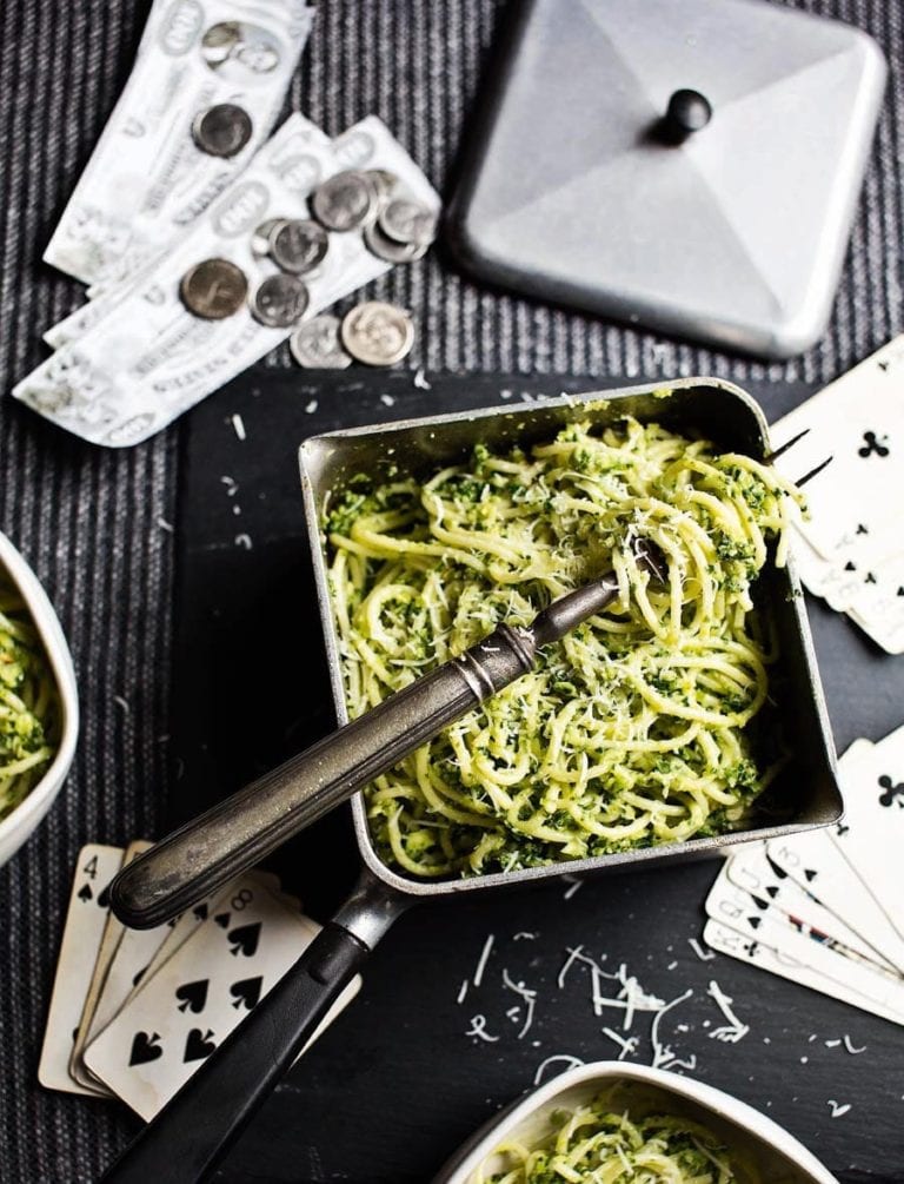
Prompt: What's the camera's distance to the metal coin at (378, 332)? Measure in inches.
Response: 28.5 in

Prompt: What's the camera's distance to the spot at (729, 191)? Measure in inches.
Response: 28.6 in

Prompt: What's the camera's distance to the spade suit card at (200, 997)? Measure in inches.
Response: 26.7 in

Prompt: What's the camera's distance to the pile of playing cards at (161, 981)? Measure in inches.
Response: 26.8 in

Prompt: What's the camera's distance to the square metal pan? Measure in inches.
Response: 25.4 in

